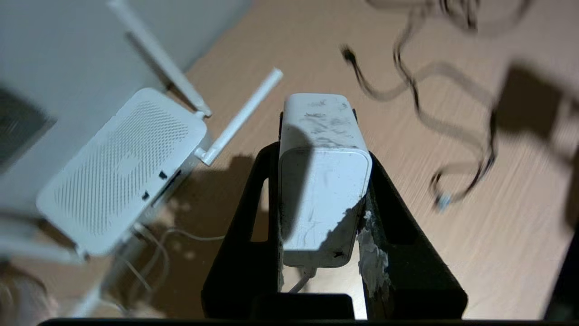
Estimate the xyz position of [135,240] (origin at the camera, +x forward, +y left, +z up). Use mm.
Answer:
(373, 200, -95)

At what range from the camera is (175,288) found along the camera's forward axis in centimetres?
35.2

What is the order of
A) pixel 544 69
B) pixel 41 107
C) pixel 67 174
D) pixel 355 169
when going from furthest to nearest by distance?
pixel 544 69 > pixel 67 174 > pixel 41 107 > pixel 355 169

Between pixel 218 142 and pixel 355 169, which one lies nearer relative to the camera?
pixel 355 169

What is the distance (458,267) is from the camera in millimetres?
330

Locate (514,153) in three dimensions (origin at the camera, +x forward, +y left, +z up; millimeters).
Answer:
(368, -281, 17)

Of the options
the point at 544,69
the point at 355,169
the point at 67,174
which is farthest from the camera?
the point at 544,69

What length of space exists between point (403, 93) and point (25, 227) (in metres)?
0.498

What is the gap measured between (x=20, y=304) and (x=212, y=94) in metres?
0.365

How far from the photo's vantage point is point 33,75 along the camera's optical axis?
0.854 ft

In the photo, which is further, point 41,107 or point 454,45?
point 454,45

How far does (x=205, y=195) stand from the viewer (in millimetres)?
390

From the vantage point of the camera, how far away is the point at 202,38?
1.433 ft

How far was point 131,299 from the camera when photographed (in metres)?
0.352

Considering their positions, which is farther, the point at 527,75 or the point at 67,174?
the point at 527,75

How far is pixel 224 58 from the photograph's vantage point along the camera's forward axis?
0.473 meters

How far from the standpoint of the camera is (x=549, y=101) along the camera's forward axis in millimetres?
386

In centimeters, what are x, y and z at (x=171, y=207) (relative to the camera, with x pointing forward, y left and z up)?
(38.7, 16.0, -5.3)

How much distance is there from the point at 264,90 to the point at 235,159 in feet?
0.372

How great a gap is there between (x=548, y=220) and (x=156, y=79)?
51.4 centimetres

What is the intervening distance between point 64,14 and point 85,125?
116 millimetres

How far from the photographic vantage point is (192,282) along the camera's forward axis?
35.2 centimetres

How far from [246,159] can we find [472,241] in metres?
0.296
